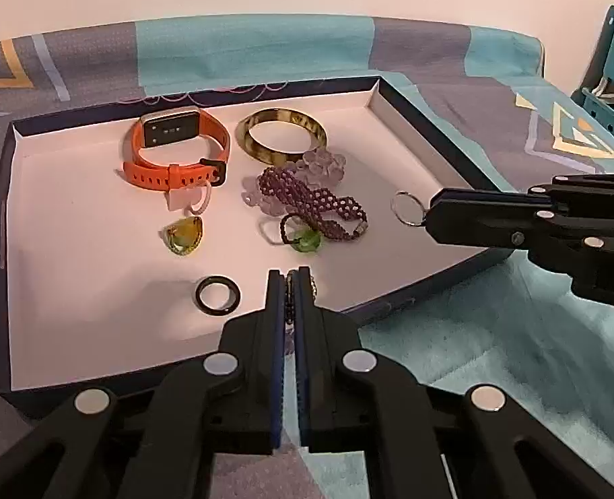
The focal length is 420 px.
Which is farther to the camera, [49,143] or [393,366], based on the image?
[49,143]

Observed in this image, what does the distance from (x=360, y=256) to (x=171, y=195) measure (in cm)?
11.7

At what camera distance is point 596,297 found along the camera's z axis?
11.3cm

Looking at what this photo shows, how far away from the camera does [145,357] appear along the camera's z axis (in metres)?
0.18

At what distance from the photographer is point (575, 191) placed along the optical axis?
15.5 cm

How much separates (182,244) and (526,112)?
1.360 ft

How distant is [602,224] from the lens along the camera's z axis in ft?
0.40

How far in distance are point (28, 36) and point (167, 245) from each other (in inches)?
9.33

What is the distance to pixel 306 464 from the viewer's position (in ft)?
0.54

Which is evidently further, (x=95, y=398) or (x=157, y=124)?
(x=157, y=124)

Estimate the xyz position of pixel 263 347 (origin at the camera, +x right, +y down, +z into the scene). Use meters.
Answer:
(-0.009, 0.022, 0.090)

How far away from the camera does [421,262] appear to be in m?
0.25

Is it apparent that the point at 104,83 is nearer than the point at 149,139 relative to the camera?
No

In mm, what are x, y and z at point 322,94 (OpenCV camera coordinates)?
(13, -124, 318)

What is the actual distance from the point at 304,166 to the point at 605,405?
0.26m

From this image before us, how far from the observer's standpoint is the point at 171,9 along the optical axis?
310mm

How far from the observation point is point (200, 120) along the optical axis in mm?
268

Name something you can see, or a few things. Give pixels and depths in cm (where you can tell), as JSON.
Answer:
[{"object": "black ring", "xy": [218, 295]}, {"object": "purple beaded bracelet", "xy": [316, 203]}, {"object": "yellow-green pendant", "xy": [184, 238], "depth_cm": 21.3}, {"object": "silver ring", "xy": [406, 207]}, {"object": "amber bangle", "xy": [282, 139]}, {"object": "orange watch", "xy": [174, 152], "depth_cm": 26.4}]
